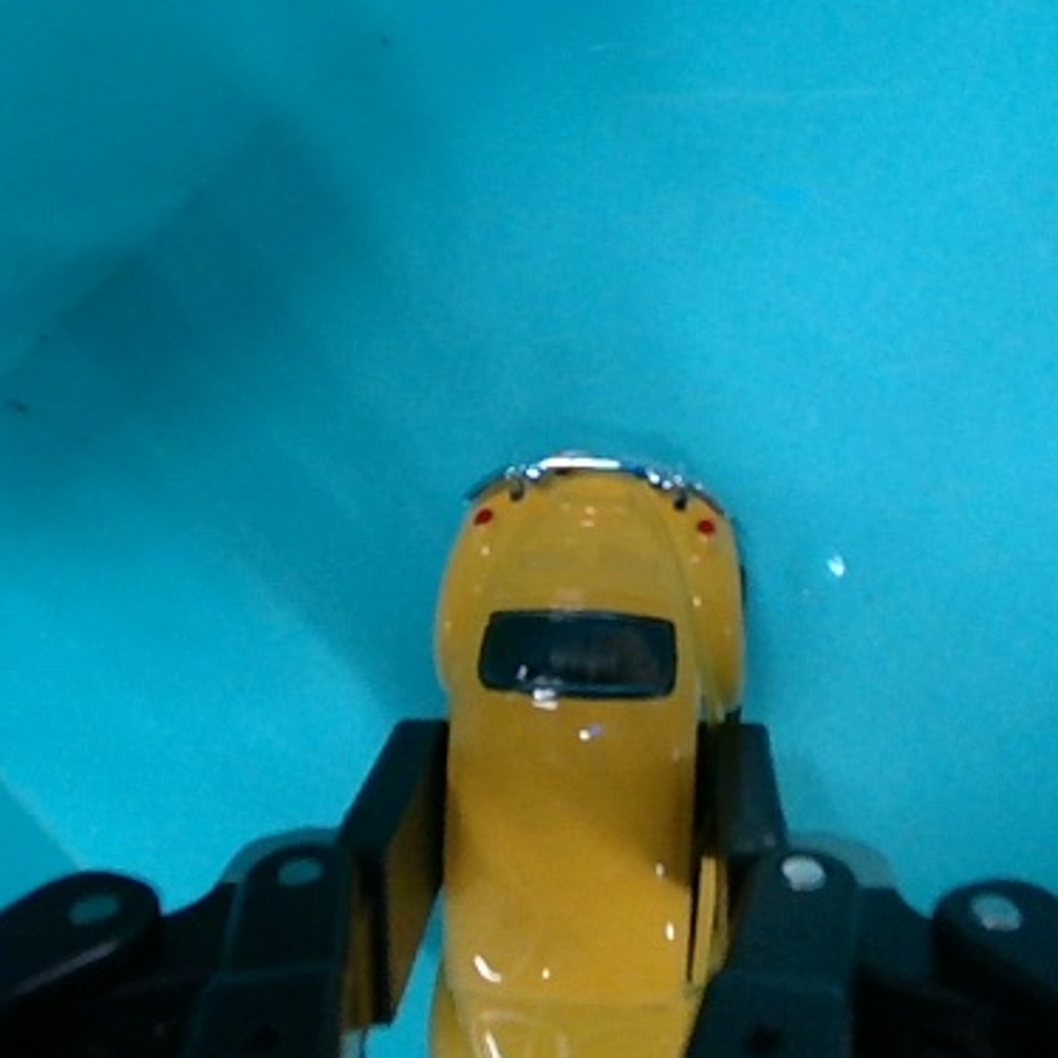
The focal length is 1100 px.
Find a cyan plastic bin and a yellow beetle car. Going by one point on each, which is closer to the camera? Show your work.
Cyan plastic bin: at (295, 117), depth ≈ 17.0 cm
Yellow beetle car: at (589, 612), depth ≈ 14.4 cm
Compare the depths: 14.4 < 17.0
Closer to the camera: yellow beetle car
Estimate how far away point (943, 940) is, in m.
0.107
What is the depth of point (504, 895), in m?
0.141
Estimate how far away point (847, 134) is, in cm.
16.0
